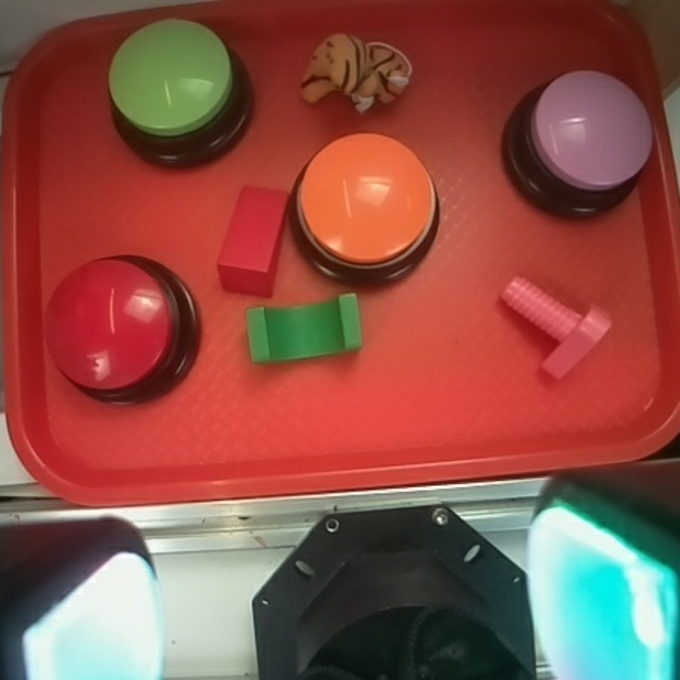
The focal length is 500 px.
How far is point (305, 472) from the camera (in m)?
0.287
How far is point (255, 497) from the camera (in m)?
0.289
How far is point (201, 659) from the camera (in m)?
0.284
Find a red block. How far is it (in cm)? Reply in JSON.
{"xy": [254, 239], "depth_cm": 28.9}
